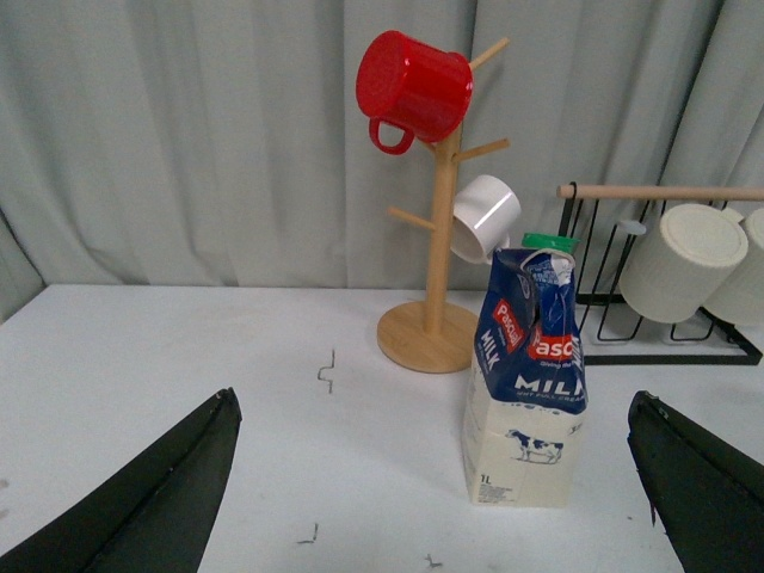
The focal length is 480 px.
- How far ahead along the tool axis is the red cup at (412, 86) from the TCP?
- Around 30.1 cm.
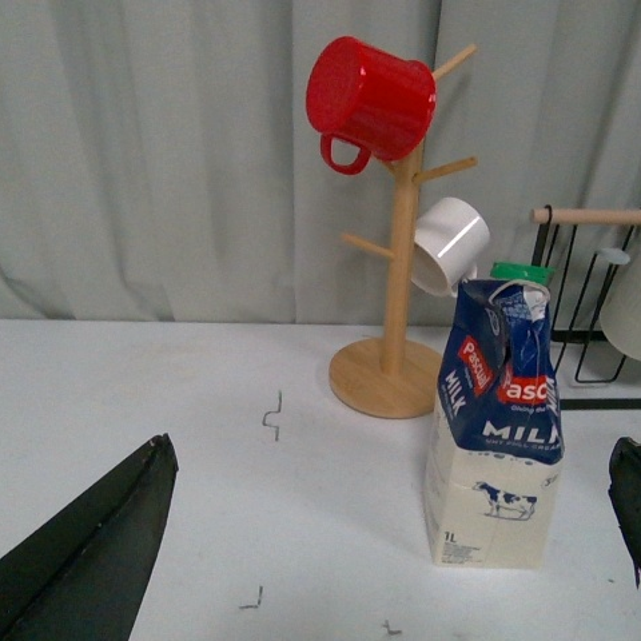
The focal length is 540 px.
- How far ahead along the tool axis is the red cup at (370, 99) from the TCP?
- Around 30.3 cm.
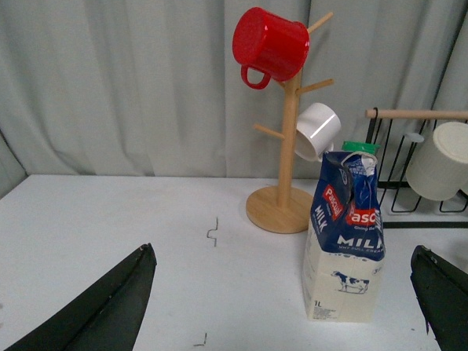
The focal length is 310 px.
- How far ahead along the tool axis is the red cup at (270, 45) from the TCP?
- Around 30.1 cm.
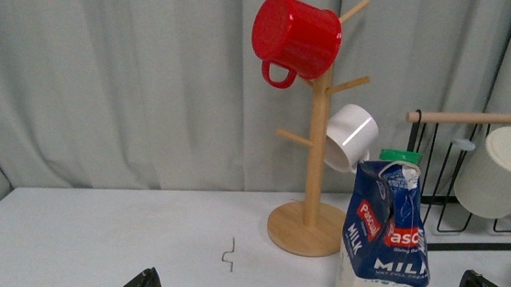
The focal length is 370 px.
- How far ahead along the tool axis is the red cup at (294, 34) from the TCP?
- Around 30.1 cm.
